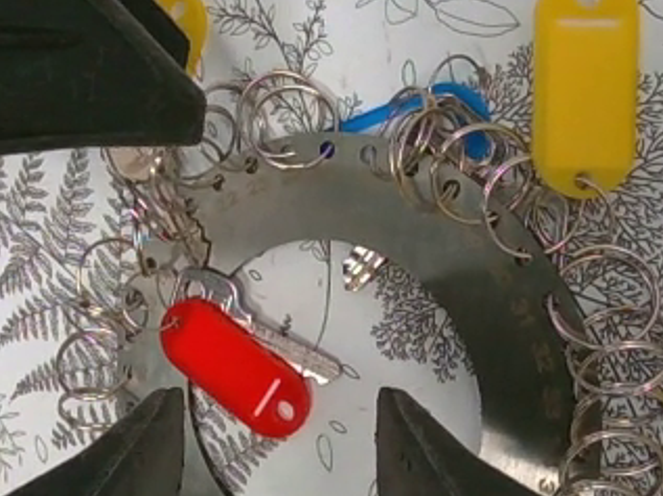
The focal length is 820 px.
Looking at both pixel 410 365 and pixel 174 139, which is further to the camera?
pixel 410 365

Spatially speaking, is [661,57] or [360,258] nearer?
[661,57]

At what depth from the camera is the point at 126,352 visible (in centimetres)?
24.5

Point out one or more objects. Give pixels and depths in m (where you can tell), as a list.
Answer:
- red key (235, 371): 0.222 m
- band (534, 373)

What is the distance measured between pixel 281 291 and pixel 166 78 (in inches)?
2.71

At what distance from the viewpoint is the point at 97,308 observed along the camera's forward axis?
0.251 metres

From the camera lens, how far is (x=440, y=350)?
0.203 m

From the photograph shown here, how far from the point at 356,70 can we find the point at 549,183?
5.9cm

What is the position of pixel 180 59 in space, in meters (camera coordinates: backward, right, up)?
(-0.214, -0.039, 0.049)

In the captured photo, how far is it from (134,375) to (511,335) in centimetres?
11.5

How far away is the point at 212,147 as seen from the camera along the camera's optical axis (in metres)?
0.229

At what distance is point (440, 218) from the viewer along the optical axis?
197mm

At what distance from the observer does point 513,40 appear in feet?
0.634

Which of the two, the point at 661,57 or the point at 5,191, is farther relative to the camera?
the point at 5,191

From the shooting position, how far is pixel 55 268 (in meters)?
0.257

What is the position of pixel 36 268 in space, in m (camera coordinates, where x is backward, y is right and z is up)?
(-0.261, -0.096, -0.007)

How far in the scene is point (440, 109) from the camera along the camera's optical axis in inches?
7.74
